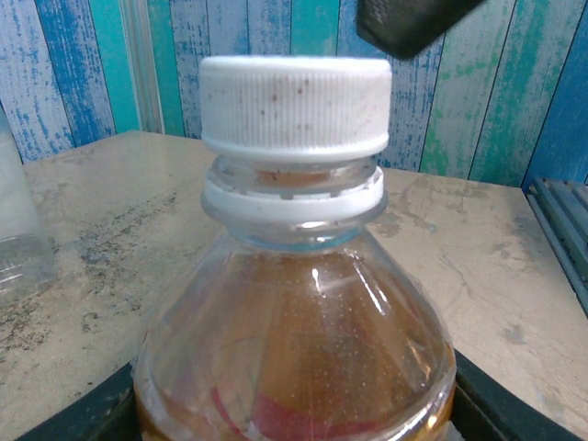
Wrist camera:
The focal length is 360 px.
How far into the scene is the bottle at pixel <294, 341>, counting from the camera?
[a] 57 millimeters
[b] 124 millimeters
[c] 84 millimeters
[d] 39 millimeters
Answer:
a
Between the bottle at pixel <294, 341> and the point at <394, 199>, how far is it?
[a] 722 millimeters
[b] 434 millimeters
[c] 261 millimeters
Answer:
b
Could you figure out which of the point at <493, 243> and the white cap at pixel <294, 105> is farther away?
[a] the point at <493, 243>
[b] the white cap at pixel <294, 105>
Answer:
a
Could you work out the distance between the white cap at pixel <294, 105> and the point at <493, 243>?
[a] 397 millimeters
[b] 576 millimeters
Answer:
a
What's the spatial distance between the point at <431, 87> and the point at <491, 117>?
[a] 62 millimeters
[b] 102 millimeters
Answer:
b
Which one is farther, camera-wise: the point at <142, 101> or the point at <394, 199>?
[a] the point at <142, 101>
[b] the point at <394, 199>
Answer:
a
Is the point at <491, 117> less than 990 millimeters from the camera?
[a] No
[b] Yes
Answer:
b
